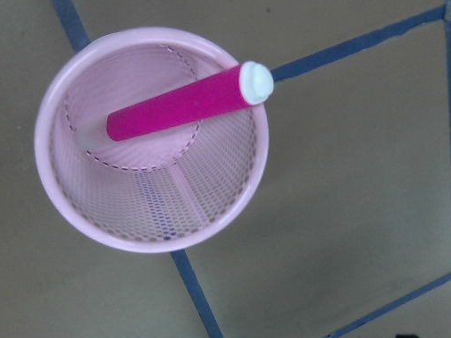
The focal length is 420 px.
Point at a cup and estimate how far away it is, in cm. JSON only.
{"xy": [72, 210], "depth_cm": 16.1}
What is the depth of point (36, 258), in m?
0.265
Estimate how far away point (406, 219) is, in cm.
35.2
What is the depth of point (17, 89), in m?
0.224
